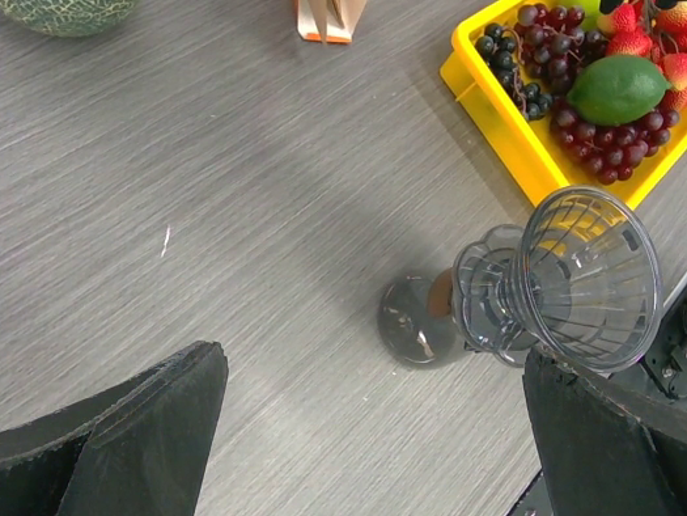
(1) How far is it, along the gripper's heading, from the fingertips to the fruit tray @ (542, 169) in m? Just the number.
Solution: 0.317
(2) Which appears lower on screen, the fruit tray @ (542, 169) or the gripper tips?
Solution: the gripper tips
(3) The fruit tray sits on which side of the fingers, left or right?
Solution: right
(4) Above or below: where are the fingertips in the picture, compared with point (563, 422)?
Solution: above
